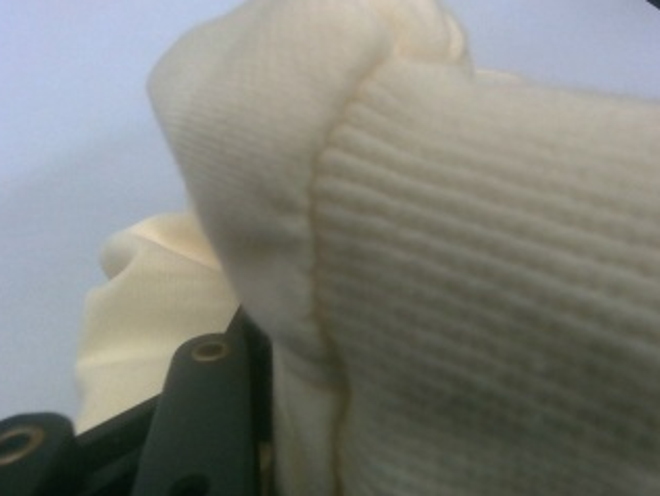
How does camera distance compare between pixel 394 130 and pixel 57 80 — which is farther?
pixel 57 80

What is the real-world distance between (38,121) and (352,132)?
0.199 meters

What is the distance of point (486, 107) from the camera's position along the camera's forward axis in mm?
55

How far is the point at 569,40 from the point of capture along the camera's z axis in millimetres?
337

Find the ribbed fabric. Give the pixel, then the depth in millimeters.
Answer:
(536, 311), 48 millimeters

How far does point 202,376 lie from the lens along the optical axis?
0.256 ft

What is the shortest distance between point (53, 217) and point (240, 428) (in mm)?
155

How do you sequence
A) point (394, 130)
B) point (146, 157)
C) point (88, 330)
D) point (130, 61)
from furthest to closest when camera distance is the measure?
point (130, 61), point (146, 157), point (88, 330), point (394, 130)

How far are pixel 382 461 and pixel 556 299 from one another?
1.28 inches

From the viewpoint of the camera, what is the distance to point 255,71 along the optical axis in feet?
0.212

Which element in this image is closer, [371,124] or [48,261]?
[371,124]

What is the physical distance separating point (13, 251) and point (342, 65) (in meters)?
0.165

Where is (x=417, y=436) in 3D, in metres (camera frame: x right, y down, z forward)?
(0.011, 0.025, 0.058)

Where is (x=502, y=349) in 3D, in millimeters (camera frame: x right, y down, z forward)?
(20, 11, 50)

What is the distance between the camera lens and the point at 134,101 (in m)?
0.219

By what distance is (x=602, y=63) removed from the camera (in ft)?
1.085

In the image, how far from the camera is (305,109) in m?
0.060

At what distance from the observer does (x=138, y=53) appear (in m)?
0.236
